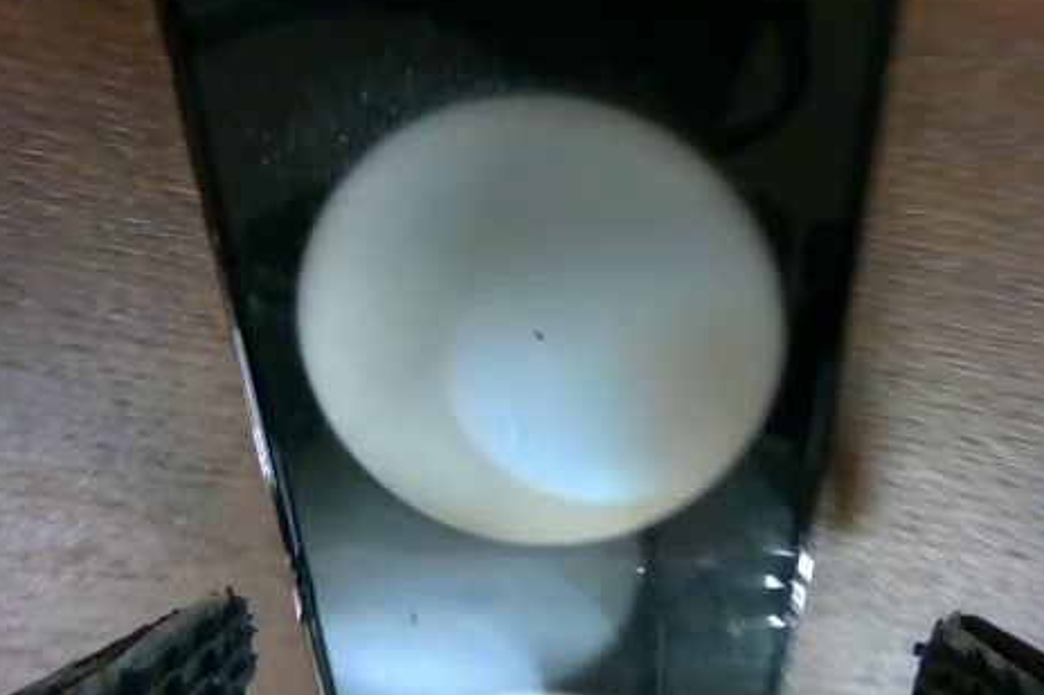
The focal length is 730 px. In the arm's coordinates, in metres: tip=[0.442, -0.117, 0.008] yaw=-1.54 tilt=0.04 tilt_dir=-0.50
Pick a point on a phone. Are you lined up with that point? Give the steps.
Phone: at (633, 626)
Where the gripper would land: (594, 601)
Gap right in the image ≈ 0.006 m
Gap up in the image ≈ -0.005 m
Image right, in the arm's axes = (cos(yaw), sin(yaw)) = (cos(-1.54), sin(-1.54)) = (0.031, -1.000)
Image up, in the arm's axes = (-sin(yaw), cos(yaw)) = (1.000, 0.031)
Move = gap right · image right + gap up · image up = 0.006 · (0.031, -1.000) + (-0.005) · (1.000, 0.031) = (-0.005, -0.006) m
Target = tip + move = (0.442, -0.117) + (-0.005, -0.006) = (0.437, -0.123) m
Length of the move = √((-0.005)² + (-0.006)²) = 0.008 m
Lined up (within 0.02 m)? 0.008 < 0.02, so yes
